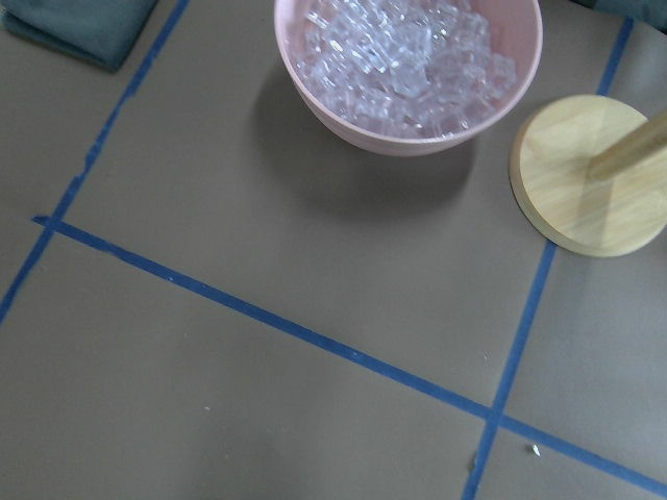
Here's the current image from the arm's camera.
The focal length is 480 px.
Q: Need depth of the spot at pixel (623, 441) from the camera. Give it in inches. Number only.
A: 15.3
Q: Guess how far the spot at pixel (352, 163) is from the lens. Give it in inches. Number only.
A: 17.0
Q: Depth to the spot at pixel (645, 223), please. Give it in inches. Number only.
A: 16.5
Q: The spot at pixel (507, 264) is how far from the spot at pixel (352, 163) in inches? Number only.
A: 6.3
Q: I want to know how far the spot at pixel (137, 146) is from the spot at pixel (645, 223). Give it in inches. Number only.
A: 17.7
Q: What's the range from the camera to the spot at pixel (137, 146) in inches? Number only.
A: 16.8
